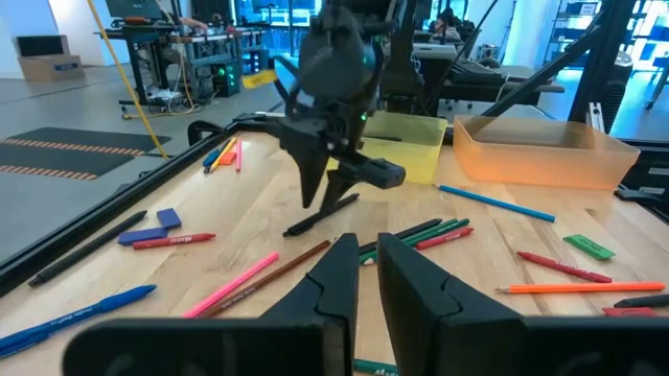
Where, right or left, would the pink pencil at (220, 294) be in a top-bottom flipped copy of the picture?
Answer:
left
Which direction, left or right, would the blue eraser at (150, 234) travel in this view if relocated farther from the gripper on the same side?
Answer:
left
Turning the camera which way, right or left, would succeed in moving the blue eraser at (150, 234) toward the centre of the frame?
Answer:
left
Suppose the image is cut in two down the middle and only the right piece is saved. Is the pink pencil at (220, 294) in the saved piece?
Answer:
no
